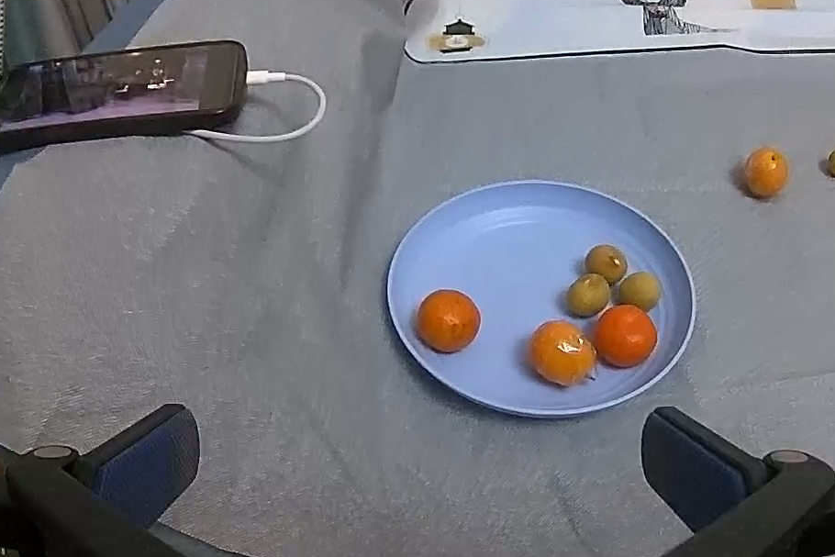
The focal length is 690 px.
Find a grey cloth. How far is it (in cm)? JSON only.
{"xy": [125, 277], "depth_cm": 28.1}
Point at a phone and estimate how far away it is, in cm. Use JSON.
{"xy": [176, 87], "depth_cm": 35.4}
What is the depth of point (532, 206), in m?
0.493
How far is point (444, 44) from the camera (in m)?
0.698
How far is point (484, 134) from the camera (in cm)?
58.3
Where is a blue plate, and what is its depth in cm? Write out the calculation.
Position in the image: (507, 244)
Endpoints: (389, 269), (692, 329)
Size in the image = sqrt((692 - 389)**2 + (329 - 269)**2) = 309 px
Actual size ~ 19.7 cm
Depth = focal length * actual size / size in the image = 690 * 19.7 / 309 = 44.0 cm
